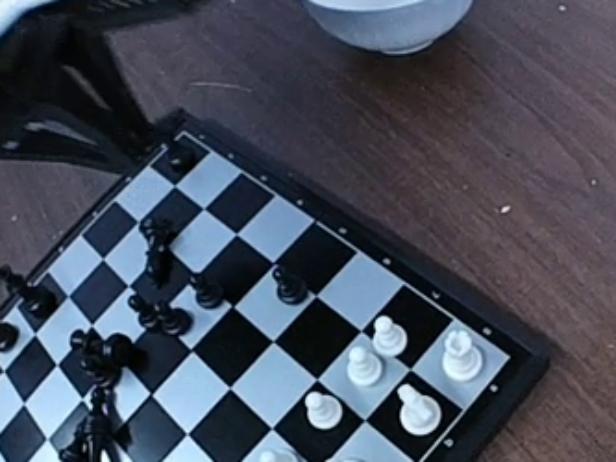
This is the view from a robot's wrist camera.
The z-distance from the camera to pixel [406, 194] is 0.353 metres.
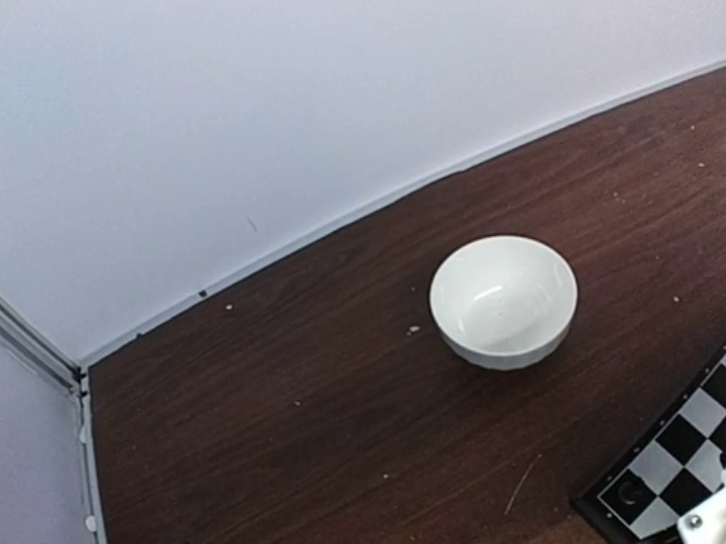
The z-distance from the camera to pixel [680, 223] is 0.460 metres.
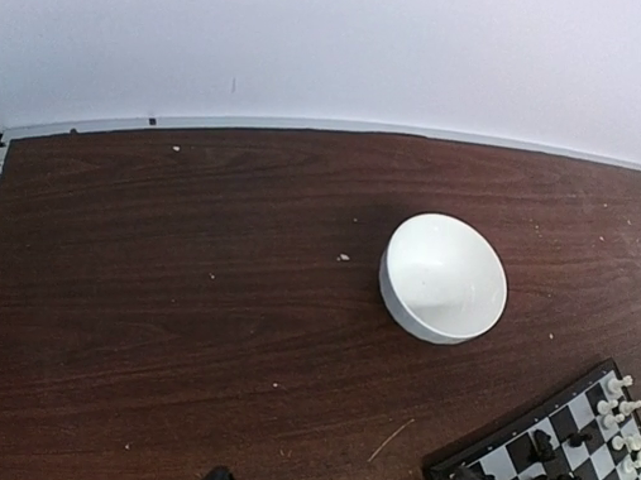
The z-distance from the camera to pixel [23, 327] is 0.301 metres.
